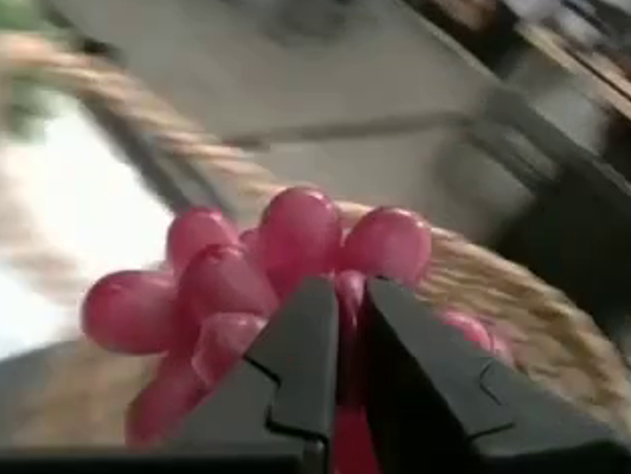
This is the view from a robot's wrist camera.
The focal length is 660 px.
Between pixel (355,158) and pixel (218,426), the lens is nearest to pixel (218,426).
In this image, the depth of pixel (323,29) is roughly 3.74 metres.
Depth comparison of pixel (319,101) and pixel (232,380): the farther is pixel (319,101).
In this photo, of pixel (573,414) and pixel (228,31), the one closer to the camera is pixel (573,414).
In the real scene, pixel (355,158) and pixel (573,414) are separated by 2.80 metres, point to point.
